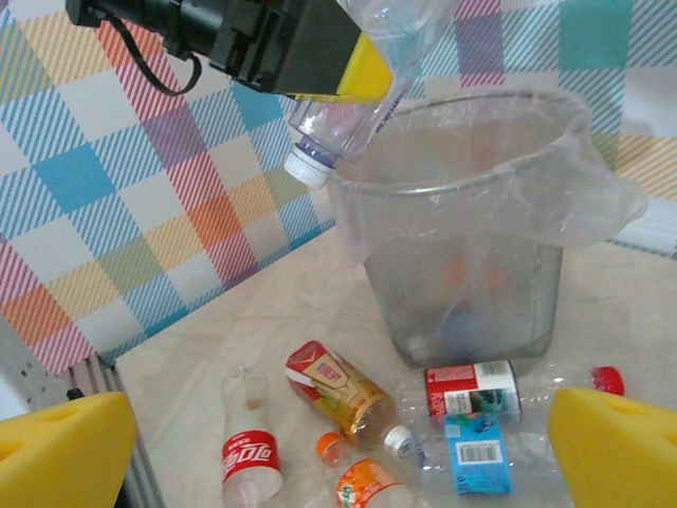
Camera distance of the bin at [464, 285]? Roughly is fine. 400 millimetres, roughly.
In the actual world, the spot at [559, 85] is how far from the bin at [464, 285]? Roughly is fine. That's roughly 400 millimetres.
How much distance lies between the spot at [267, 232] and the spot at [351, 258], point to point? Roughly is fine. Close to 486 millimetres.
